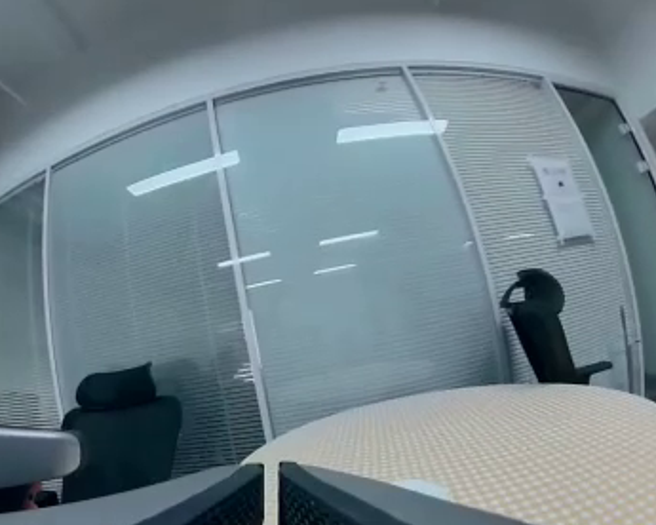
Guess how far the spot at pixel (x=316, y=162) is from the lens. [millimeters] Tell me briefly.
Close to 1366 mm.

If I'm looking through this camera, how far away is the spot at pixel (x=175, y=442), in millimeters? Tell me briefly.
That's 738 mm.

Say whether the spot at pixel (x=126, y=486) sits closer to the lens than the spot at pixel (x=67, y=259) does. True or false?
True

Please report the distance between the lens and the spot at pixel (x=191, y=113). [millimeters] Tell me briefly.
About 1396 mm.

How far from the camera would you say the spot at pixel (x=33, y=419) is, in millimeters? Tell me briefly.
885 mm from the camera.

